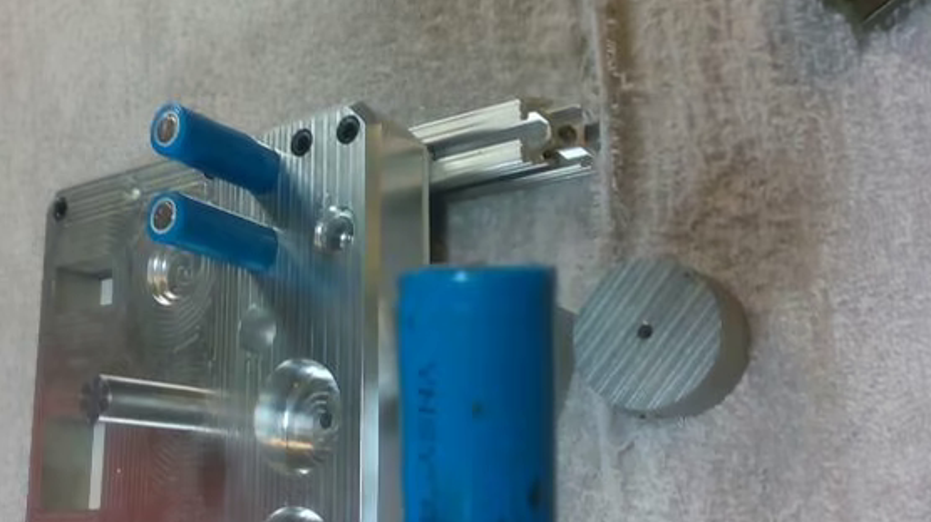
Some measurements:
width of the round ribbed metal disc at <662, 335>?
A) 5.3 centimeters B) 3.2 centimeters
A
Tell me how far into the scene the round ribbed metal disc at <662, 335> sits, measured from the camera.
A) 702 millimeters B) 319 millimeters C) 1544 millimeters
B
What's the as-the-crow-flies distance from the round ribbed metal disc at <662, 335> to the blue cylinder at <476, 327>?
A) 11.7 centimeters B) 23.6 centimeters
B
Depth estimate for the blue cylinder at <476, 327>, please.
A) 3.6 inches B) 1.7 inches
A
